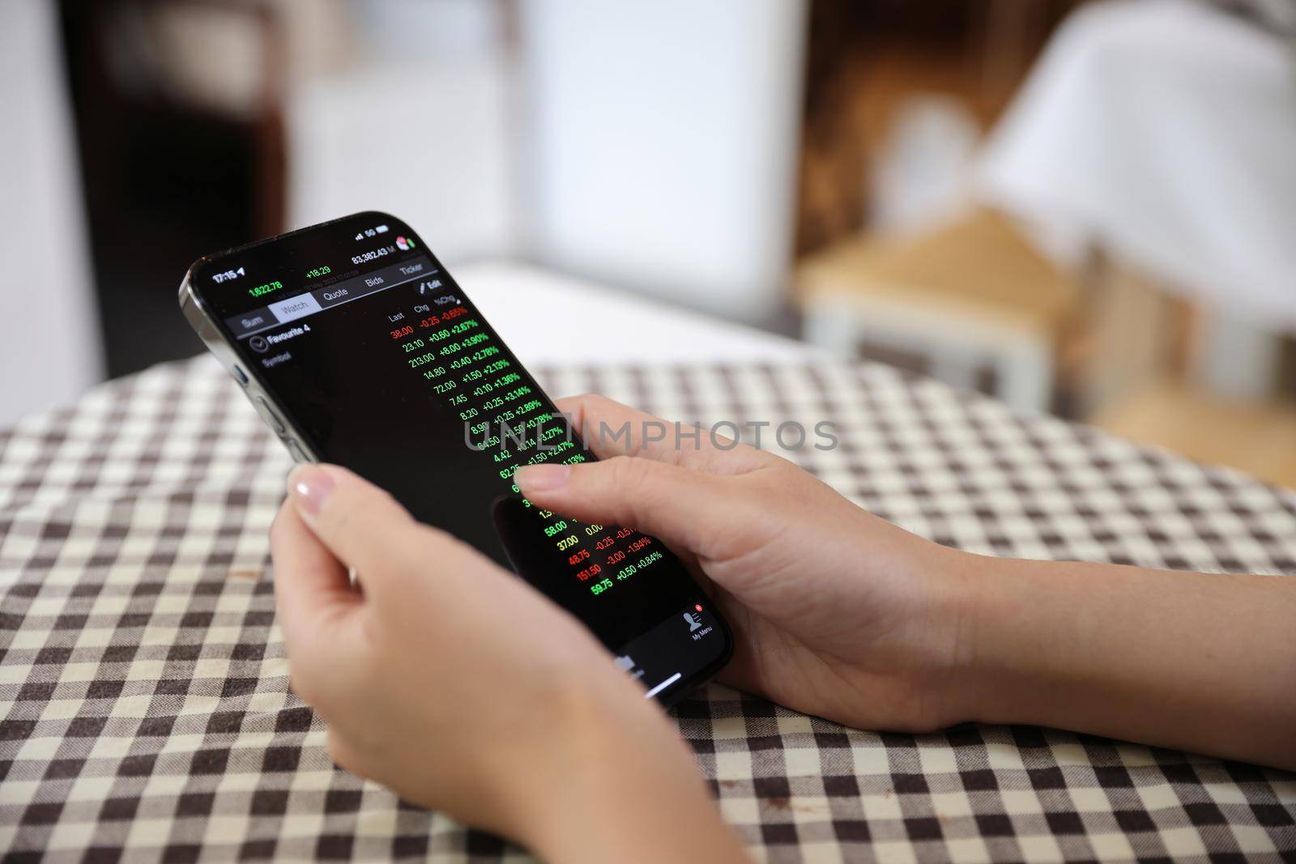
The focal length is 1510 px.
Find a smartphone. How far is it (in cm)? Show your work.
Position in the image: (441, 423)
Endpoints: (239, 248), (717, 671)
Size in pixels = sqrt((717 - 239)^2 + (671 - 248)^2) = 638 px
True size ≈ 14.8 cm
Depth = focal length * true size / size in pixels = 1510 * 14.8 / 638 = 35.0 cm
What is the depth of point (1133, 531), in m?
0.42
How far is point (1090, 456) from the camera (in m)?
0.46
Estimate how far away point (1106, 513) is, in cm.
42.6
